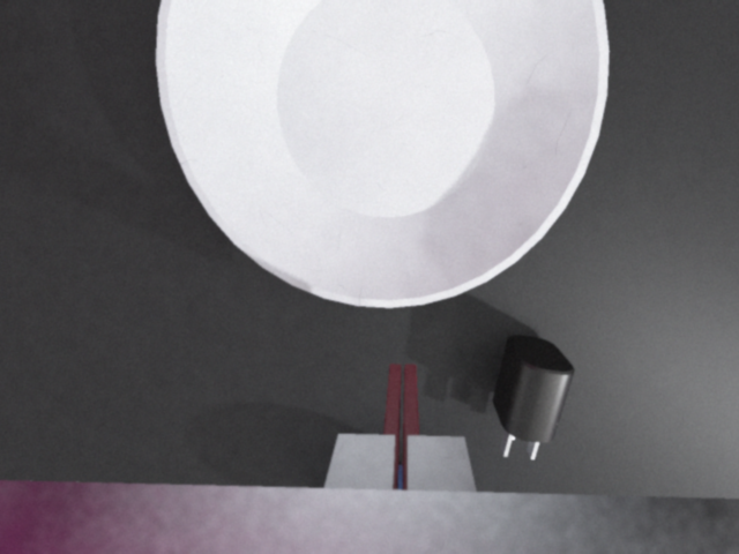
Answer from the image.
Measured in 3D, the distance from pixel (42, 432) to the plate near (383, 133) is 9.2 inches.
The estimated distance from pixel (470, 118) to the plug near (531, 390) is 4.4 inches.
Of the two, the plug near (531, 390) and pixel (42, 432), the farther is pixel (42, 432).
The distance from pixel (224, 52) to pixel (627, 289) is 7.6 inches.
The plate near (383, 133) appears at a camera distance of 5.9 inches.
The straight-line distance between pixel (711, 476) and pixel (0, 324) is 14.8 inches.
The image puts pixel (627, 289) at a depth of 6.4 inches.
